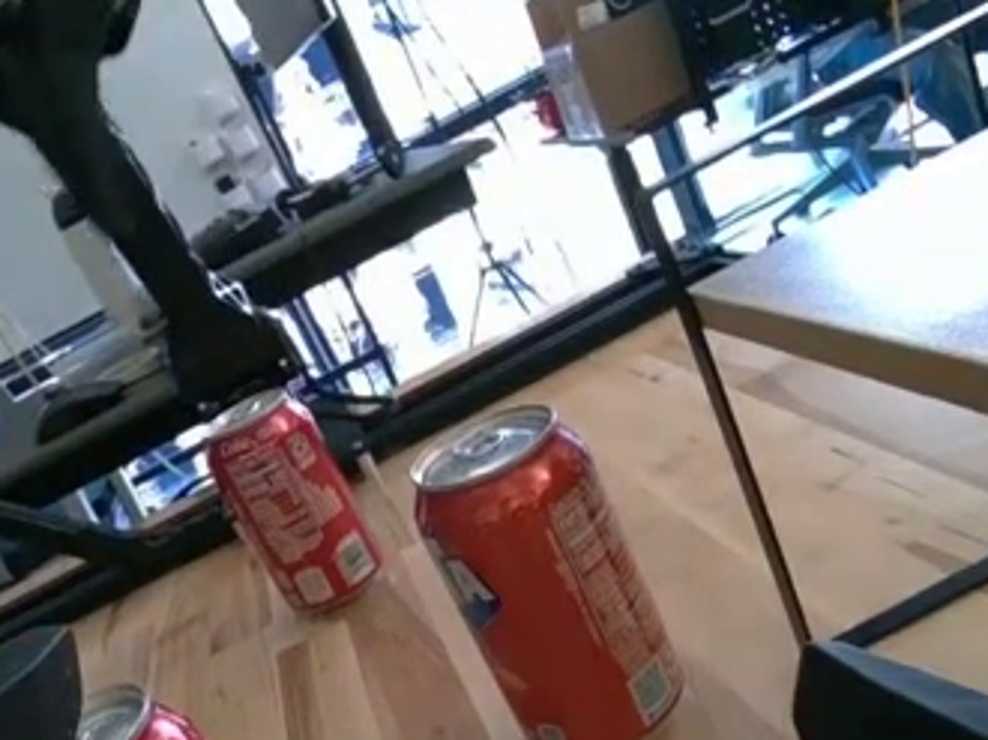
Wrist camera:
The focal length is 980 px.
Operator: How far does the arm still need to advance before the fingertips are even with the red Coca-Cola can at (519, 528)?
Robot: Roughly 20.2 cm ahead of the tips.
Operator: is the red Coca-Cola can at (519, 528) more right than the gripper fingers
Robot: Yes.
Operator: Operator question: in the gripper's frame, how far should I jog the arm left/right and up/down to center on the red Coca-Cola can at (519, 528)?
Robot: The gripper should go 3.7 cm to the right and 6.2 cm down.
